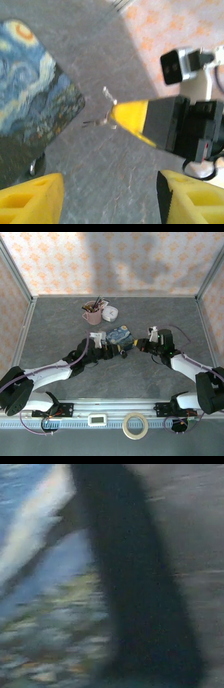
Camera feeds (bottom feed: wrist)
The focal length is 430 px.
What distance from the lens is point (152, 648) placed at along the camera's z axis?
0.14 metres

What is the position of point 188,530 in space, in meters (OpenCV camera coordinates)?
(0.034, -0.020, 0.208)

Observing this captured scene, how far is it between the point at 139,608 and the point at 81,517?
0.04 meters

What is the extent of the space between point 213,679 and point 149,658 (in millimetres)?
53

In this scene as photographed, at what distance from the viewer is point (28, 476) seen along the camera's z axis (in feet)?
0.54

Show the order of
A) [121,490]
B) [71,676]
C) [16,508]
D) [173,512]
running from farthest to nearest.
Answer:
[173,512] > [121,490] > [16,508] > [71,676]

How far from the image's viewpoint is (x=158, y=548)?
0.20 m

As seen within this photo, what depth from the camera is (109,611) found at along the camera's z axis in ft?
0.42

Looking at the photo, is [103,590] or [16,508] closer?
[103,590]

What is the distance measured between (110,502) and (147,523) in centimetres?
3.8

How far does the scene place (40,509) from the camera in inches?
6.11

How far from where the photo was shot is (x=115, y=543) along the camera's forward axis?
0.500 ft

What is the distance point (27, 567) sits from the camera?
15.0cm

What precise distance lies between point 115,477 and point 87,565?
2.70 inches

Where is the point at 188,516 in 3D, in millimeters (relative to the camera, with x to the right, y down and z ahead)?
(34, -27, 210)

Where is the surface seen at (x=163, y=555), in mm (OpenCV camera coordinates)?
(22, -9, 201)

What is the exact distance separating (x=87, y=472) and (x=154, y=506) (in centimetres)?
6.9

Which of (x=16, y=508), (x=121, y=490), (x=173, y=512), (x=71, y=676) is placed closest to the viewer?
(x=71, y=676)

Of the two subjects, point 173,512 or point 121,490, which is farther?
point 173,512

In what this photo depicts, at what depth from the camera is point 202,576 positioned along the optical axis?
0.20 m

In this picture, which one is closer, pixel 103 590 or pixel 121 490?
pixel 103 590

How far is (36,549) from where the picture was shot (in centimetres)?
15.0

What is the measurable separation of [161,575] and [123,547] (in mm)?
33
